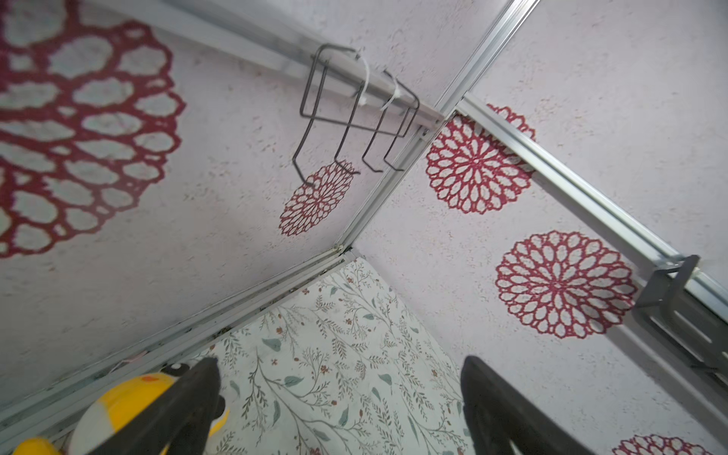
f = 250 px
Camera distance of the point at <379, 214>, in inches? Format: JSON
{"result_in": 26.5}
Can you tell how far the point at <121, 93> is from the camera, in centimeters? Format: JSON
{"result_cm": 15.7}
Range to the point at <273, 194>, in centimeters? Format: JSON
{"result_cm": 34.9}
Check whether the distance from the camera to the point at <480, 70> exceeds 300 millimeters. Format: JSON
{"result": true}
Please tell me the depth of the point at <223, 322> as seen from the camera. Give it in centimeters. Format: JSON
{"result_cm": 39.1}
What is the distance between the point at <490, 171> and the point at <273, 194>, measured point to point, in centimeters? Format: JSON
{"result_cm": 43.2}
